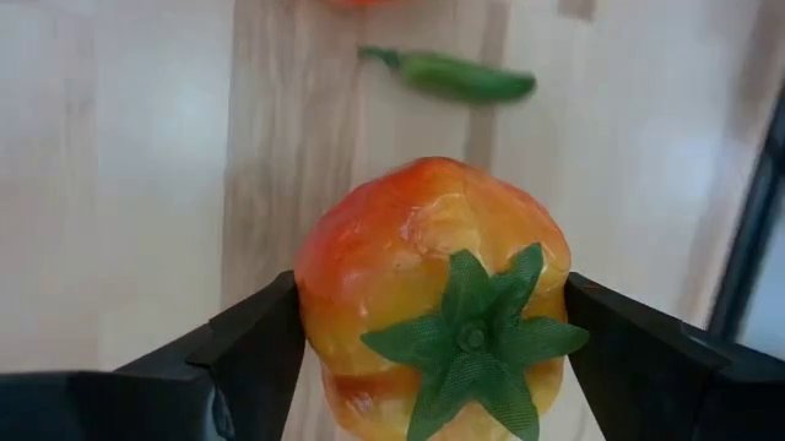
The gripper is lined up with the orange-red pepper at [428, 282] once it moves 0.3 centimeters left and 1.5 centimeters up.
